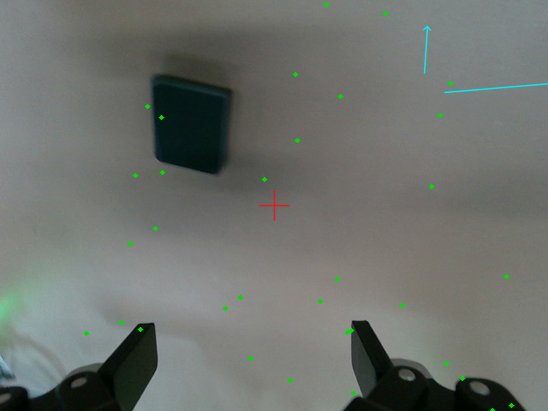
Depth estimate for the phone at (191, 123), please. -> 0.300m
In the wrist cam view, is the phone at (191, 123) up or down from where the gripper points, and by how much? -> up 0.119m
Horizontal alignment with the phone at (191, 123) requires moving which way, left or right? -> left
